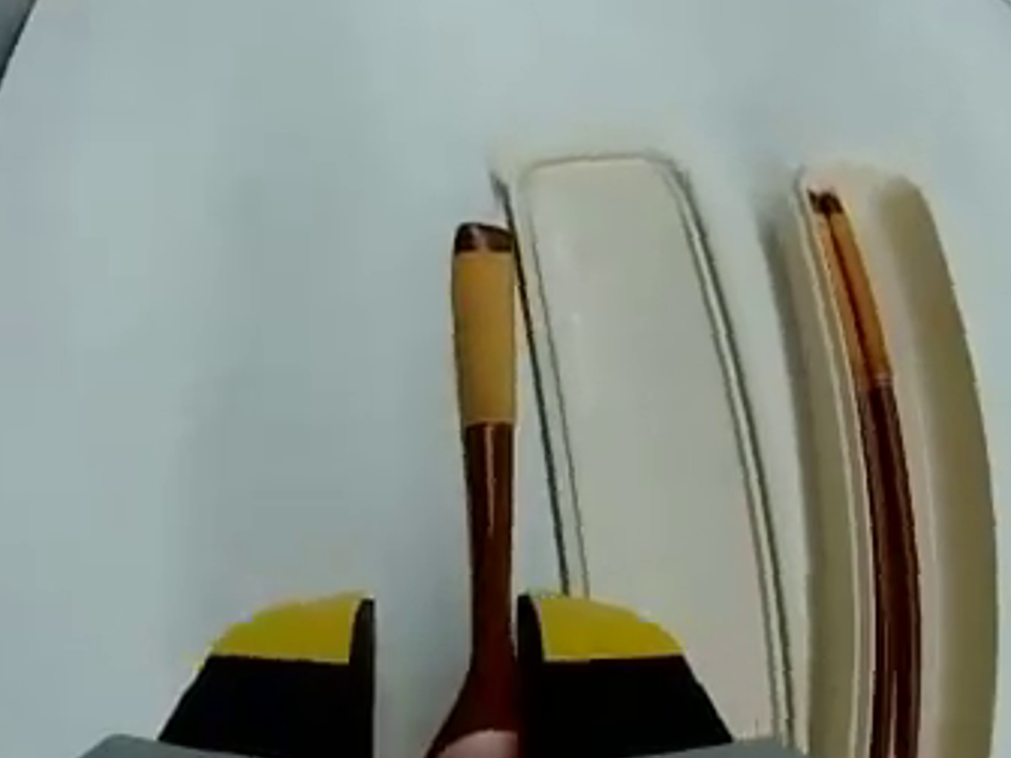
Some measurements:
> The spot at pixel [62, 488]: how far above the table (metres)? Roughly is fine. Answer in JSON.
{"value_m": 0.00}
